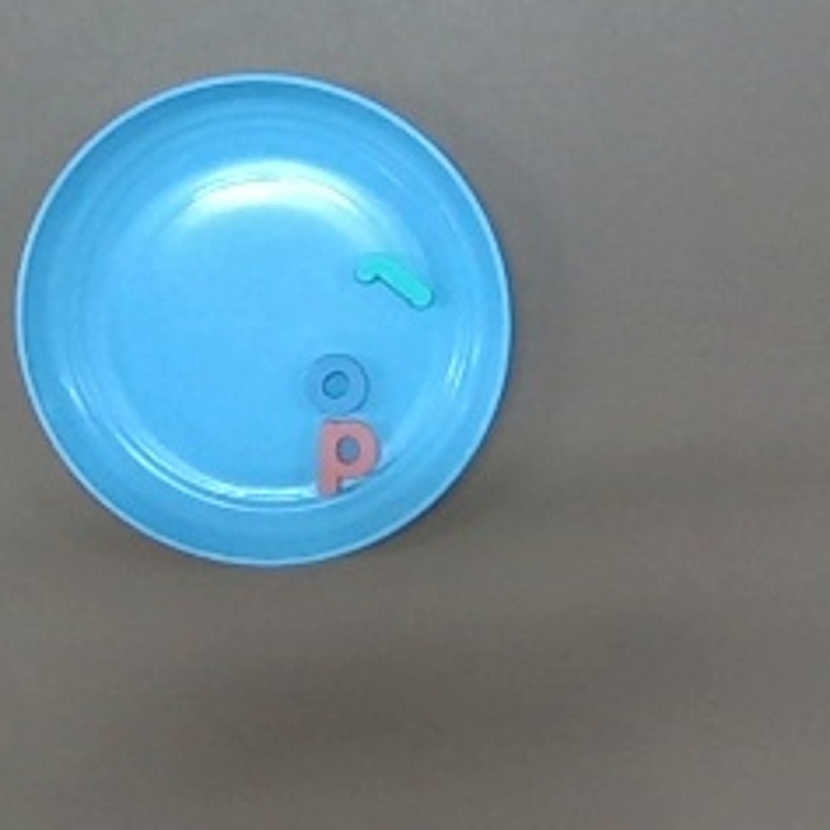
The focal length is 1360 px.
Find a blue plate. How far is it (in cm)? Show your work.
Position in the image: (267, 299)
Opposite edges: (19, 318), (509, 318)
Size in pixels = 509 - 19 = 490 px
True size ≈ 19.6 cm
Depth = focal length · true size / size in pixels = 1360 · 19.6 / 490 = 54.4 cm
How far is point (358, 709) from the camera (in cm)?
60.0
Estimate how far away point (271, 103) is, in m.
0.54
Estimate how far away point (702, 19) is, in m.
0.55
